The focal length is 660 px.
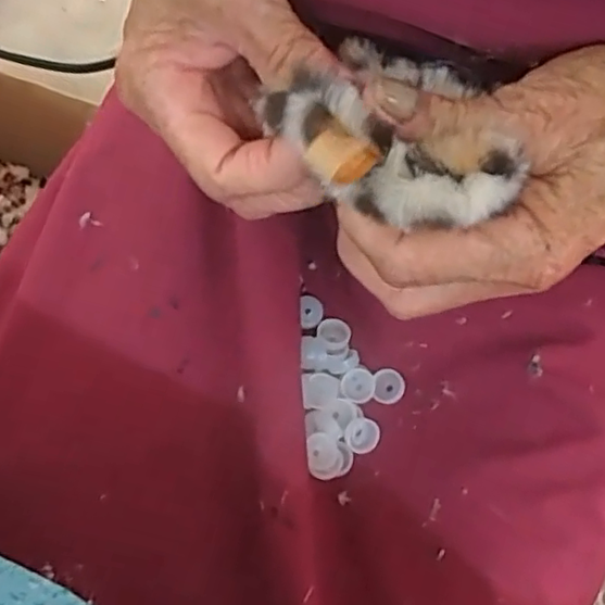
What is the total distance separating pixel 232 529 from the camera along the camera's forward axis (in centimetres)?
29.1

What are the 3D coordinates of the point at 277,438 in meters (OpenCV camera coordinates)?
(-0.011, 0.057, 0.279)

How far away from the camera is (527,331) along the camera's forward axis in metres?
0.28

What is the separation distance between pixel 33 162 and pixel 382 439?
2.424 feet

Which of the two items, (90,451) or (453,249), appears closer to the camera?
(453,249)

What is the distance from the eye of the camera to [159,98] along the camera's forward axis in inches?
8.77

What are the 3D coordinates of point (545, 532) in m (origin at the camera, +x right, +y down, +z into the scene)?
(0.103, 0.097, 0.275)

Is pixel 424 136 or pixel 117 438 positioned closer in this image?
pixel 424 136

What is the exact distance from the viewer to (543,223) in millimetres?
198

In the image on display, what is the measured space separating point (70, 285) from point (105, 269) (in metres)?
0.02

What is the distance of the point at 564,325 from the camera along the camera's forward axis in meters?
0.28

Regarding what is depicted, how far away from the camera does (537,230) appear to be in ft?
0.65

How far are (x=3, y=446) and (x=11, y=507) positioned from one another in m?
0.03

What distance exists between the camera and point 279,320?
0.29 m

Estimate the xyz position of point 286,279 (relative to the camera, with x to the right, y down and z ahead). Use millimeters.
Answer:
(-7, -10, 298)

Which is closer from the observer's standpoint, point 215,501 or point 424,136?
point 424,136

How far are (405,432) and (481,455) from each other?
0.04 meters

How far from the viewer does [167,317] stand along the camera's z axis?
1.007 ft

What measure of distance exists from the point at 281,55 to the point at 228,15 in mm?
20

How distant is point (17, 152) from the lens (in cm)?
88.6

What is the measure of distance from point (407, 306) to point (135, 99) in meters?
0.12
